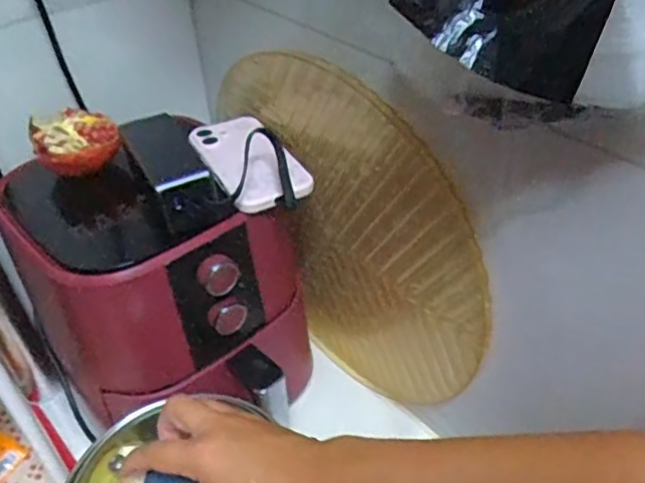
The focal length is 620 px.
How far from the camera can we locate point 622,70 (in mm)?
303

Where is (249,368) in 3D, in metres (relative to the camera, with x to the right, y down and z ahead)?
(-0.070, 0.123, 0.602)

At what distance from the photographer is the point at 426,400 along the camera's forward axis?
67.0 cm

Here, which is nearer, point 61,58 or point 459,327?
point 459,327

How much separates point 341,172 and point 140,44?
283 millimetres

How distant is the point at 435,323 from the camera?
0.597 m

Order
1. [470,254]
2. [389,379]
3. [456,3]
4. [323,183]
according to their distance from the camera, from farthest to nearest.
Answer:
[389,379] > [323,183] > [470,254] > [456,3]

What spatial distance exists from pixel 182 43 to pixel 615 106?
0.537m

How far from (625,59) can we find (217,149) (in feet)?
1.355

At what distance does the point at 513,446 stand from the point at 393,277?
0.262 metres

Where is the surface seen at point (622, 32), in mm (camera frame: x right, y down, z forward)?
(143, -100, 289)

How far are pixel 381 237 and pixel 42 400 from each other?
1.638 ft

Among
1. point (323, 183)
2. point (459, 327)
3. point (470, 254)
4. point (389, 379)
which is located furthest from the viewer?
point (389, 379)

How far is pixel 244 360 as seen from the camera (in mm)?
605

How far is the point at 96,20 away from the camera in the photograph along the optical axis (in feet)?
2.160

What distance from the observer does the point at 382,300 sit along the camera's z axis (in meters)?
0.657

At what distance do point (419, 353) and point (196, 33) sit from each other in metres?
0.442

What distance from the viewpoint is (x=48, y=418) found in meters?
0.796

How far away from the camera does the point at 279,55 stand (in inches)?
22.94

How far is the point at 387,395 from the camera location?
740 millimetres

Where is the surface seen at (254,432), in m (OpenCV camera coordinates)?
(-0.045, 0.127, 0.413)

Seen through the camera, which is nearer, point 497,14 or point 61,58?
point 497,14

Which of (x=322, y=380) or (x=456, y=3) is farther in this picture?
(x=322, y=380)
